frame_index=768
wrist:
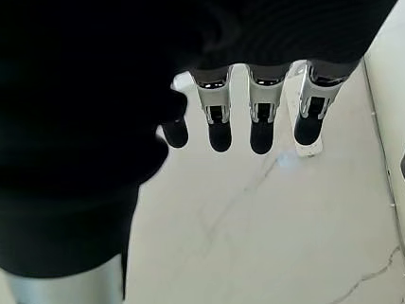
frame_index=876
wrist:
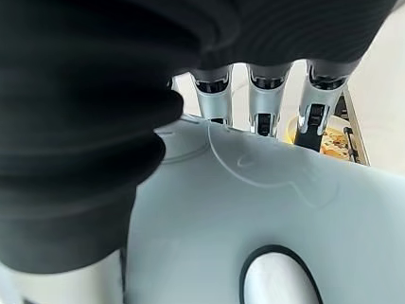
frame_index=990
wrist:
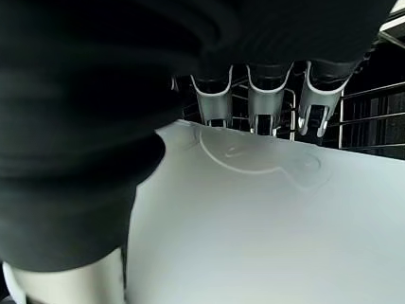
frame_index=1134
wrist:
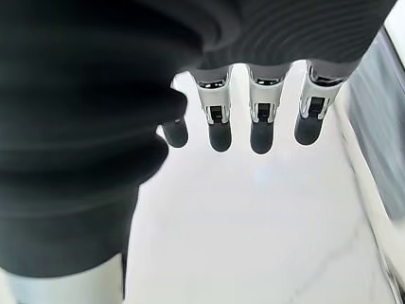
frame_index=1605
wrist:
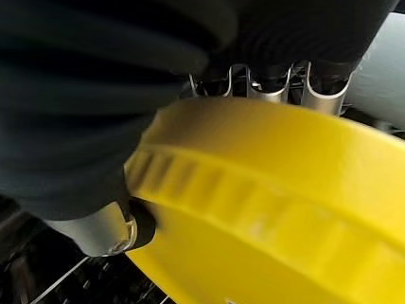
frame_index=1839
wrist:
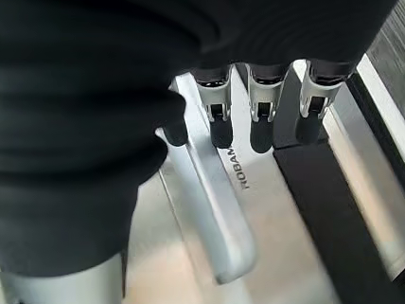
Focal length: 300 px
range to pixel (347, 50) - 88 mm
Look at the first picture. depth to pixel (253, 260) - 919 mm
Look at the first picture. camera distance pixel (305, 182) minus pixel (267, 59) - 755 mm
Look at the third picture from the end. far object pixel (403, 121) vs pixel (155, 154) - pixel (403, 121)
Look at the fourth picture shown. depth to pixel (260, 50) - 88 mm
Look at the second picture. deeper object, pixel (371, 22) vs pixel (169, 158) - pixel (169, 158)
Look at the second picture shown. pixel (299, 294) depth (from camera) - 81 mm
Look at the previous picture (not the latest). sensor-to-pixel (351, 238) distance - 57 mm
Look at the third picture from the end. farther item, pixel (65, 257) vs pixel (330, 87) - pixel (330, 87)
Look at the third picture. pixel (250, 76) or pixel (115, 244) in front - pixel (115, 244)
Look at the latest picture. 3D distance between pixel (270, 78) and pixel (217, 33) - 65 mm
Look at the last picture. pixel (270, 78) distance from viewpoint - 127 mm
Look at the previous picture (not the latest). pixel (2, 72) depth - 47 mm
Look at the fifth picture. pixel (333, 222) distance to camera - 60 mm
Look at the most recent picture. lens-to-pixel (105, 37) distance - 49 mm
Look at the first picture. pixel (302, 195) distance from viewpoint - 853 mm
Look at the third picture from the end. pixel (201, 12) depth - 64 mm
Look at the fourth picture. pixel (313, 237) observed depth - 668 mm
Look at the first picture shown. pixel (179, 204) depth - 936 mm
